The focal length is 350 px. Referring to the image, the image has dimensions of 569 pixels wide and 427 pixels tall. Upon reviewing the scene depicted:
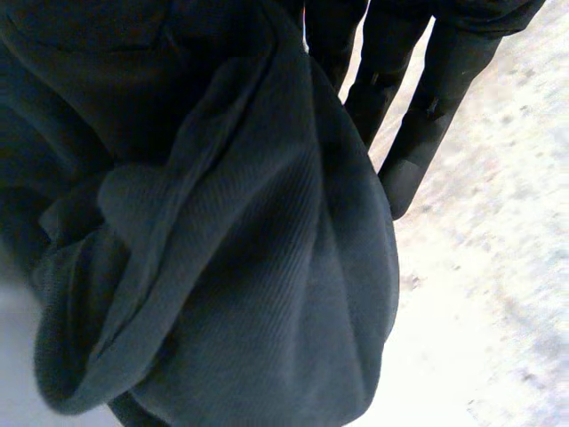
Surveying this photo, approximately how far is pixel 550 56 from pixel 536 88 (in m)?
0.053

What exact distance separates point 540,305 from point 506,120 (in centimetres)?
28.7

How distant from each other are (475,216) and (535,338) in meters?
0.195

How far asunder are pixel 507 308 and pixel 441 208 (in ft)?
0.581

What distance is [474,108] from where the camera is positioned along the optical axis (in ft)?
1.874

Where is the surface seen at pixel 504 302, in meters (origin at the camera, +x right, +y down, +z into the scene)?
(0.339, 0.140, 0.527)

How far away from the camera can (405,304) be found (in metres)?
0.578

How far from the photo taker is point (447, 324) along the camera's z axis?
0.552m

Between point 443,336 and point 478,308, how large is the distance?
0.071 m

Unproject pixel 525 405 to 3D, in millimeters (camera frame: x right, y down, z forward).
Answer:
(355, 282, 504)

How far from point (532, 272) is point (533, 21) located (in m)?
0.396

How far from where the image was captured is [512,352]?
1.694ft

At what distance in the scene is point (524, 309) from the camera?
1.694 feet

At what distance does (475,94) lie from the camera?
0.573 m

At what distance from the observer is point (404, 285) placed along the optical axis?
582mm

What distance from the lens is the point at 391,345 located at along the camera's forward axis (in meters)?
0.578

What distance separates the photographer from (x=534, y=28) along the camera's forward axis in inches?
21.70

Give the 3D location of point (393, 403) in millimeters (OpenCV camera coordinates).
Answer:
(183, 316, 569)
